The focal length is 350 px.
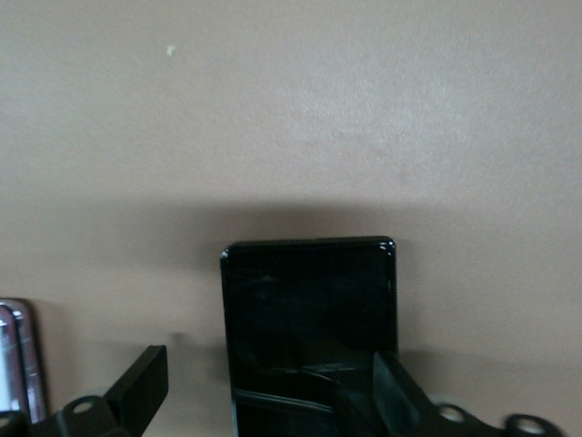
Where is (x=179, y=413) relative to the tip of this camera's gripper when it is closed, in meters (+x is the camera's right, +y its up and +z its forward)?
(-0.044, -0.029, 0.003)

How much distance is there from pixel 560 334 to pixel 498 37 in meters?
0.124

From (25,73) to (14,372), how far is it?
136mm

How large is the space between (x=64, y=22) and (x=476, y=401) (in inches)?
9.50

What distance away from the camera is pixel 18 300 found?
0.166 m

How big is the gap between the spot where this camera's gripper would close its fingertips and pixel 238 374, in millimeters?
25

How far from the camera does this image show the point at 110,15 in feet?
0.472

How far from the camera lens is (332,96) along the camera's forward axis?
142 mm

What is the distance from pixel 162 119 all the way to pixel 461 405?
0.180 m

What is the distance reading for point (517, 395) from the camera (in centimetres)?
15.4

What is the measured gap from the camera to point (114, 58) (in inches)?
5.74

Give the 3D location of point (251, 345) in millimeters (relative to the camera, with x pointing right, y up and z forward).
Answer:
(-17, -49, 141)

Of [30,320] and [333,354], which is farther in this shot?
[30,320]

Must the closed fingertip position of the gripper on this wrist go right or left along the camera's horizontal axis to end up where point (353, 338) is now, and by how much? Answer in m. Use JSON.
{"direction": "right", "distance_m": 0.034}

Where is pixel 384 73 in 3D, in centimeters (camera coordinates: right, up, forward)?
(3.6, 5.9, 13.9)

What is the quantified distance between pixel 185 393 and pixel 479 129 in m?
0.174

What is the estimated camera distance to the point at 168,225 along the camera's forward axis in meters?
0.154

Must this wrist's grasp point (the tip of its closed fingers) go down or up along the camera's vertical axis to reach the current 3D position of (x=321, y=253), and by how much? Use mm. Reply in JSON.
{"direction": "up", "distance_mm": 50}

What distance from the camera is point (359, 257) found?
13.3 cm

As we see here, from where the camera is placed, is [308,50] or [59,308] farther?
[59,308]

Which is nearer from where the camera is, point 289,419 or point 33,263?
point 289,419

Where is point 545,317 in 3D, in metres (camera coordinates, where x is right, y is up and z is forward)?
(0.106, -0.040, 0.148)

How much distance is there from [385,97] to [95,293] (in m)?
0.154

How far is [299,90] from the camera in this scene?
0.142m

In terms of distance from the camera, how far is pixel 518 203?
0.465 ft
